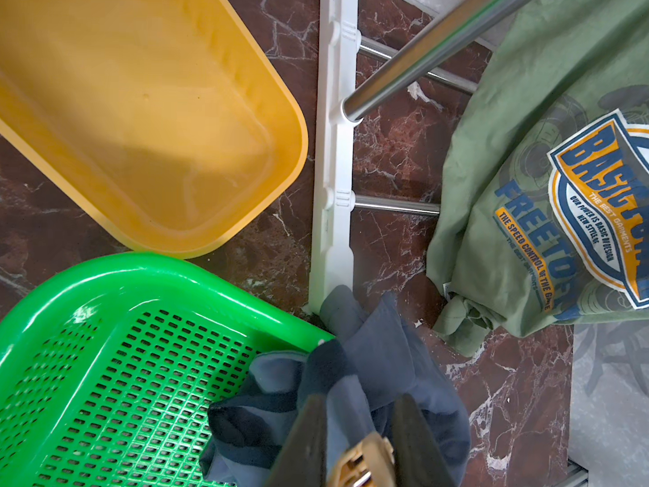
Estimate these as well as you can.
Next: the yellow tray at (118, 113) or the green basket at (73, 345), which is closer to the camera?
green basket
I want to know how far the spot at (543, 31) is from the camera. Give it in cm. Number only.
23.9
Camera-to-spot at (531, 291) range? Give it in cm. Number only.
30.7
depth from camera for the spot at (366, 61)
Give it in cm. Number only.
35.6
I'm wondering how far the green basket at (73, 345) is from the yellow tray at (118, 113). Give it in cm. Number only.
16.9
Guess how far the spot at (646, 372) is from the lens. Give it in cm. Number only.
49.1
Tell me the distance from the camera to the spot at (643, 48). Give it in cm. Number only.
20.3
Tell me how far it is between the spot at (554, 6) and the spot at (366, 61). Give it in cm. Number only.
19.1
